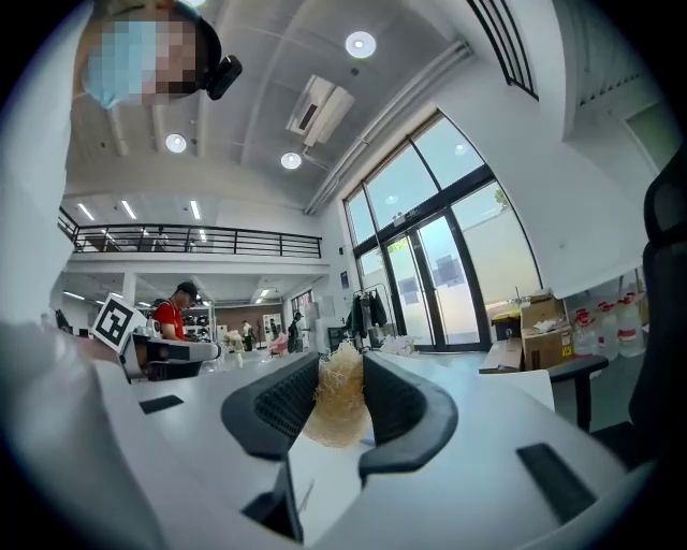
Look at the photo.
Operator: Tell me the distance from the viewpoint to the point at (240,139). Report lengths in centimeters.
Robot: Roughly 329 centimeters.
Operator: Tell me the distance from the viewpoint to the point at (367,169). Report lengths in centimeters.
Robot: Roughly 369 centimeters.
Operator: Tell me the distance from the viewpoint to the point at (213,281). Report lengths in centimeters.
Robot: Roughly 394 centimeters.
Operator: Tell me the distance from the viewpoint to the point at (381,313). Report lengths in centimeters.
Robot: Roughly 306 centimeters.
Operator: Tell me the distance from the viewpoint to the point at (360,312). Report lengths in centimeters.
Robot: Roughly 339 centimeters.
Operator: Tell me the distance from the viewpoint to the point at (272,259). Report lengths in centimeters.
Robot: Roughly 395 centimeters.
